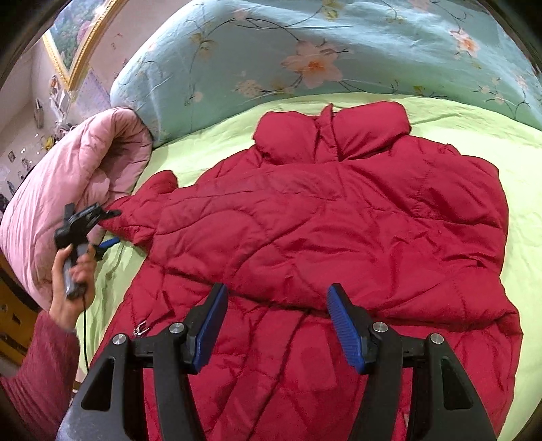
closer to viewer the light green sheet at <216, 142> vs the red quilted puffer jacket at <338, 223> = red quilted puffer jacket
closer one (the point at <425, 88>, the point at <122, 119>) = point at <425, 88>
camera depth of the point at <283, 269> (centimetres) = 19.0
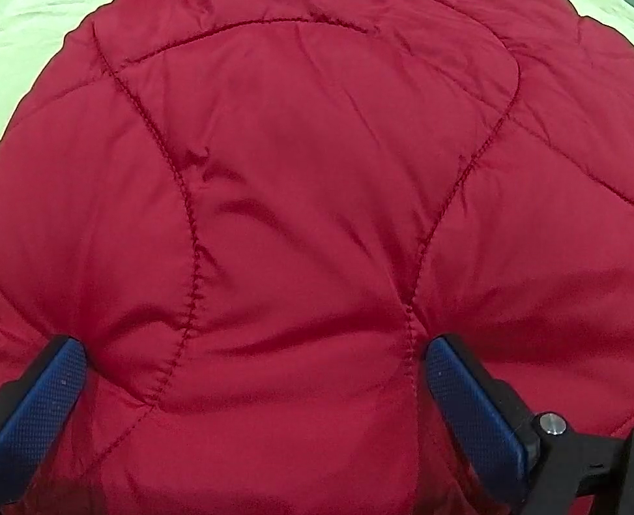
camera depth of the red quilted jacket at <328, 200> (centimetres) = 11.2
